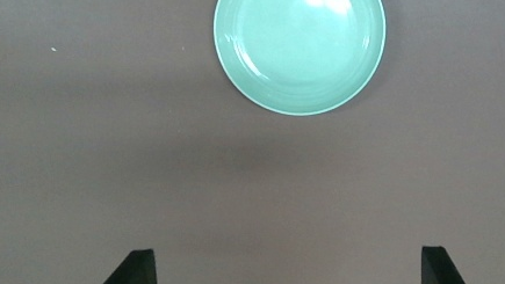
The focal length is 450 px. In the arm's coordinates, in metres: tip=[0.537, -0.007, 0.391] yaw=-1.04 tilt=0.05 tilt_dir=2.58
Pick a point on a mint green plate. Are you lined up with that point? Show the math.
Mint green plate: at (298, 12)
Spot straight below the gripper: (320, 97)
Gap right in the picture ≈ -0.024 m
Gap up in the picture ≈ 0.102 m
Picture right, in the arm's axes = (cos(yaw), sin(yaw)) = (cos(-1.04), sin(-1.04)) = (0.506, -0.862)
Picture up, in the arm's axes = (-sin(yaw), cos(yaw)) = (0.862, 0.506)
Move = gap right × picture right + gap up × picture up = -0.024 × (0.506, -0.862) + 0.102 × (0.862, 0.506) = (0.076, 0.072) m
Target = tip + move = (0.537, -0.007) + (0.076, 0.072) = (0.613, 0.065) m
Distance to move = √(0.076² + 0.072²) = 0.105 m
Lined up (within 0.02 m)? 0.105 ≥ 0.02, so no
